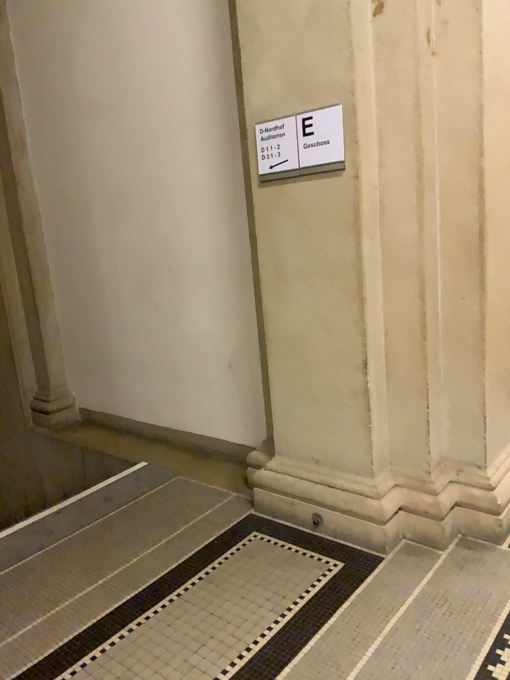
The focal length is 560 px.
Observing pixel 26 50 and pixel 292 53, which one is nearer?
pixel 292 53

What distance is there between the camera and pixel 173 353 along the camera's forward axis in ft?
11.8

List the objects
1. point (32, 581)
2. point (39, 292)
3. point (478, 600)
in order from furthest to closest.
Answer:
1. point (39, 292)
2. point (32, 581)
3. point (478, 600)

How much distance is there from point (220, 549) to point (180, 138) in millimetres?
2171

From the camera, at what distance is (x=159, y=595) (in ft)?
7.27

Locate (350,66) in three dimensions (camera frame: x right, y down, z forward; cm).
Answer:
(36, -100, 212)

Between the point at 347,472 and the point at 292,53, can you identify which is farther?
the point at 347,472

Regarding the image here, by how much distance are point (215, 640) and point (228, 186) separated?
2.14m

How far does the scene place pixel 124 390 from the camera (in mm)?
4004

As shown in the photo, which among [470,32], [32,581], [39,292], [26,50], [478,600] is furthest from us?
[39,292]

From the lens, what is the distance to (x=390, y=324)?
2402mm

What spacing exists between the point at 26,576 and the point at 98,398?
1904 millimetres

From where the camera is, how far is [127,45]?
3270mm

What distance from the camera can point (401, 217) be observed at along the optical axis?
2299 millimetres

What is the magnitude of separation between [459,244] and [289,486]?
1323mm

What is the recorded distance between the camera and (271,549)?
2465mm

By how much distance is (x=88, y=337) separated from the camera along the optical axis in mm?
4160

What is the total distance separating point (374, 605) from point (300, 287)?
1.28m

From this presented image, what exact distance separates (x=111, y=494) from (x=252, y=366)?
1.04 metres

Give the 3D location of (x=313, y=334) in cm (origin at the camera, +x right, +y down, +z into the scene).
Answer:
(26, 1, 247)

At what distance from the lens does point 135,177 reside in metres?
3.46

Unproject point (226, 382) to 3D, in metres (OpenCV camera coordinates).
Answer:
(-0.17, 0.30, 3.35)

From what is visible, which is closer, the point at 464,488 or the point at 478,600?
the point at 478,600
